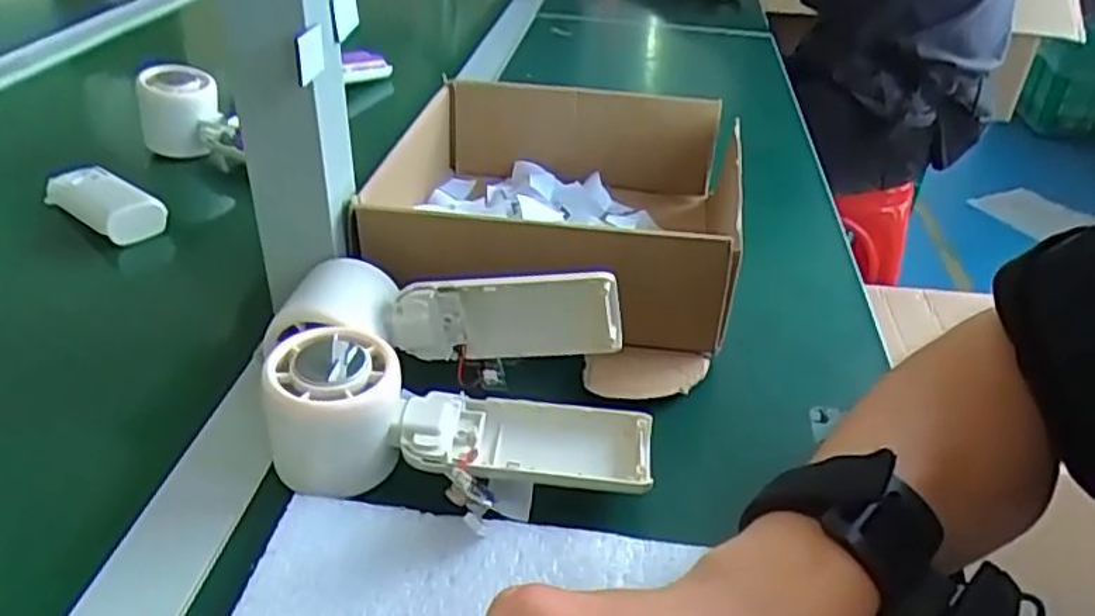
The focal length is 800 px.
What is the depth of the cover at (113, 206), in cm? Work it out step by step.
Edges: (56, 175), (158, 235)
True span ≈ 8.0 cm
Apparent span = √((158 − 56)² + (235 − 175)²) = 118 px
Depth = focal length × true span ÷ apparent span = 800 × 8.0 ÷ 118 = 54.2 cm
